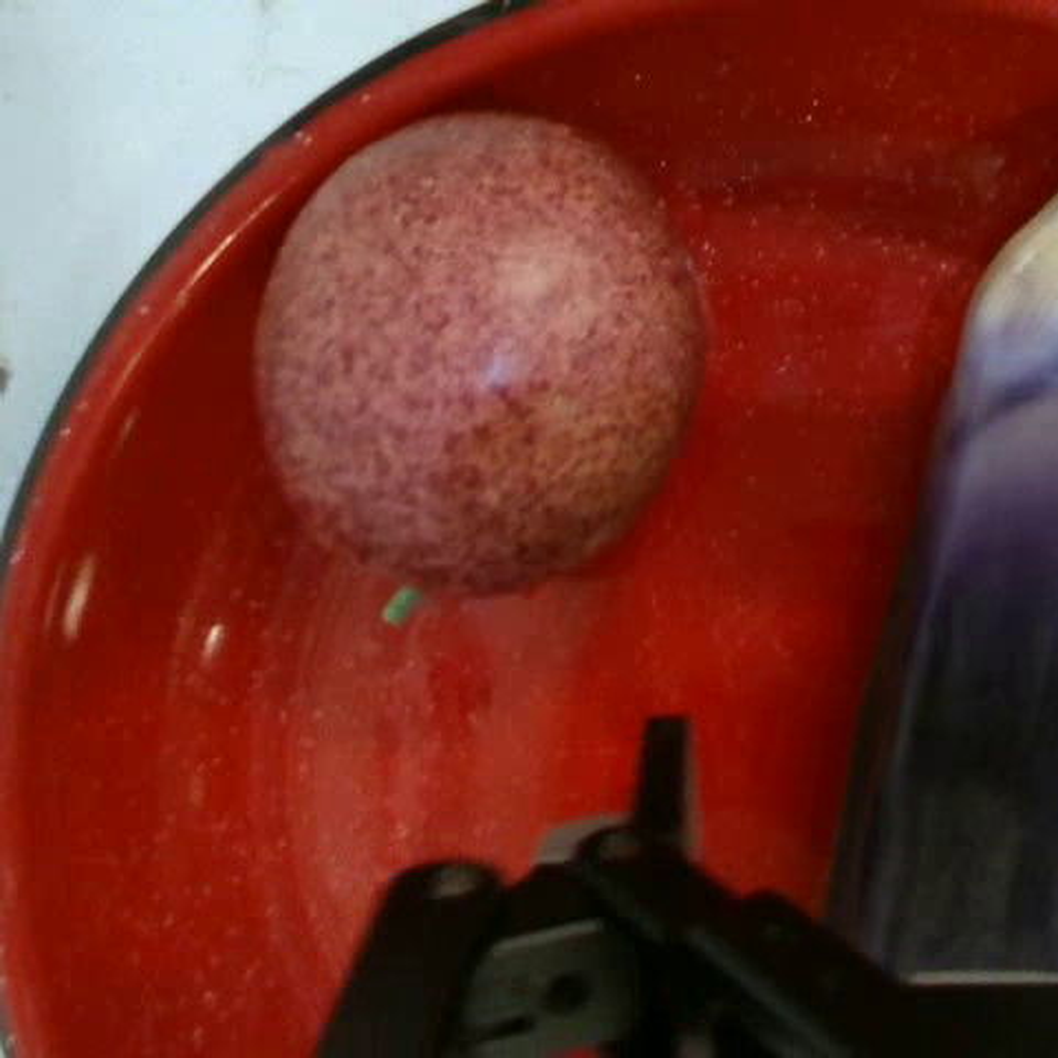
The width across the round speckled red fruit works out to 5.8 cm.
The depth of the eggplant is 18.4 cm.
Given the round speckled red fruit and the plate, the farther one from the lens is the plate.
